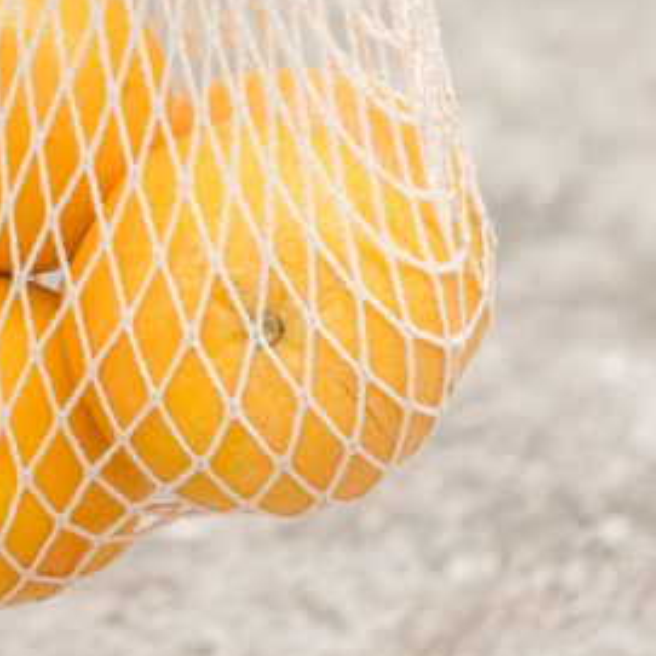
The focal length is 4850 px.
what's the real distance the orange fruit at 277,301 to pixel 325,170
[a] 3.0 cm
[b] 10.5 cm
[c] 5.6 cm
[a] 3.0 cm
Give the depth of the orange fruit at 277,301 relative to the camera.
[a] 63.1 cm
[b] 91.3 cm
[b] 91.3 cm
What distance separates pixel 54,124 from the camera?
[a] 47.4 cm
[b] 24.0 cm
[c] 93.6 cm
[c] 93.6 cm
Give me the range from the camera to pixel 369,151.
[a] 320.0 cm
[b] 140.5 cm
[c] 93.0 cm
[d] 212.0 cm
[c] 93.0 cm
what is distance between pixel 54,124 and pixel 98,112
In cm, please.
0.9 cm
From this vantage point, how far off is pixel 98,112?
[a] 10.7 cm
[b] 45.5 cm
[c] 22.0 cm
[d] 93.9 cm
[d] 93.9 cm
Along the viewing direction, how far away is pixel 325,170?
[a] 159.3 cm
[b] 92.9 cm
[b] 92.9 cm
